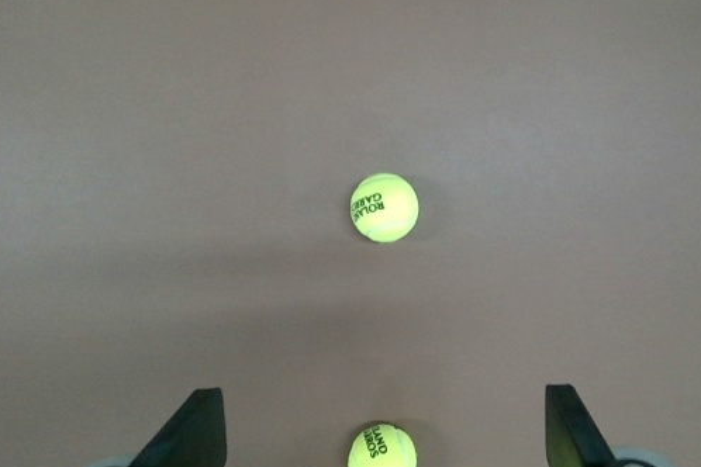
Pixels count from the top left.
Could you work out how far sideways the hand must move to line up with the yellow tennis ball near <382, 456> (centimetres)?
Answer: Left by 2.3 centimeters
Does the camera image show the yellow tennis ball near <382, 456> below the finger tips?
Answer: Yes
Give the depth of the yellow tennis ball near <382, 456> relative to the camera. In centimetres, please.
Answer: 51.0 centimeters
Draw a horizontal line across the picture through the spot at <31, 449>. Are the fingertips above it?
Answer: Yes
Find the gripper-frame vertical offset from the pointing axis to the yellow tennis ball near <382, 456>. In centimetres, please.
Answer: Down by 22.3 centimeters
